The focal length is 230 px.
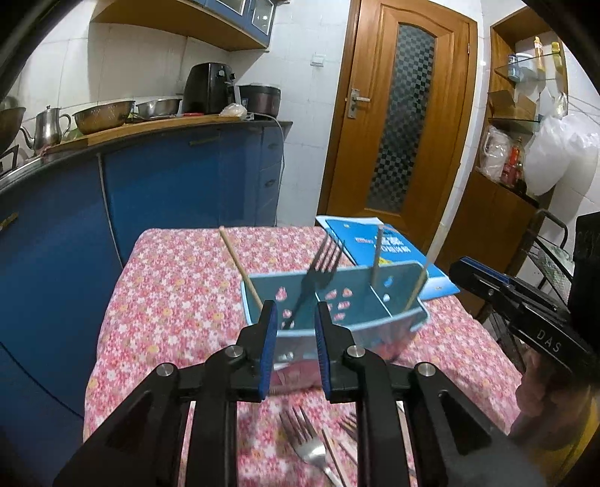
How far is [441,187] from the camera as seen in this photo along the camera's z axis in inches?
50.00

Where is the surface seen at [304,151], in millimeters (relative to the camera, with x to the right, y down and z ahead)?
(33, -646, 1411)

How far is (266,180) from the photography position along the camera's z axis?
1271 millimetres

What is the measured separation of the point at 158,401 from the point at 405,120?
1.493 meters

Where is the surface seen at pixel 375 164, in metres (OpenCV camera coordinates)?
(0.460, -0.515, 1.265)

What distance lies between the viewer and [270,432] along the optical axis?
0.159 metres

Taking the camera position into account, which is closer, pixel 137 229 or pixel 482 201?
pixel 137 229

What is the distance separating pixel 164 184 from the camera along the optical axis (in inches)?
20.67

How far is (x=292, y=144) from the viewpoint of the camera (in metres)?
1.400

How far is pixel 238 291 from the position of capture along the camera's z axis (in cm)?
31.2

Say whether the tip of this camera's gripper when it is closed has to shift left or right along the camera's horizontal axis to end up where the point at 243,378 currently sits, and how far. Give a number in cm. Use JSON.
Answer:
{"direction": "left", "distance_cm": 1.8}

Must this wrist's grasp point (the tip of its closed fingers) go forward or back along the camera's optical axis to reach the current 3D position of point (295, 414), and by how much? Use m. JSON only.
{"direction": "forward", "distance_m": 0.048}

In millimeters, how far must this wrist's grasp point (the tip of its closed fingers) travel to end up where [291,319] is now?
90

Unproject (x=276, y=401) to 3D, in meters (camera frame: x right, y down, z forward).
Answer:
(-0.022, 0.147, 0.188)

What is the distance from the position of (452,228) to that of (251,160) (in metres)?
1.268

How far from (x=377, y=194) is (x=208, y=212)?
1.037 m

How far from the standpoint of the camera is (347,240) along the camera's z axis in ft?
1.512

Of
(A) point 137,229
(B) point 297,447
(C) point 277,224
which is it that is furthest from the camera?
(C) point 277,224

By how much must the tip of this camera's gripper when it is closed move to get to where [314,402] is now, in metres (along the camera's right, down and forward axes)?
(0.015, 0.116, 0.062)

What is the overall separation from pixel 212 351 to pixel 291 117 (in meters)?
1.453

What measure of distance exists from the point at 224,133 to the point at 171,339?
2.423 ft

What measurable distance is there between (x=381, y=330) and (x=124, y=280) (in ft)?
1.143

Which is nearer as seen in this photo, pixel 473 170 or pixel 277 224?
pixel 473 170

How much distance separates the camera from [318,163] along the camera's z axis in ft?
4.717

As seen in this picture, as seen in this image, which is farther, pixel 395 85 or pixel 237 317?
pixel 395 85

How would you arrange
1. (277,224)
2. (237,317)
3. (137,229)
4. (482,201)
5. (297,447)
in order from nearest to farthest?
(297,447) → (237,317) → (137,229) → (482,201) → (277,224)

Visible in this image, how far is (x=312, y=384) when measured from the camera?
0.198 m
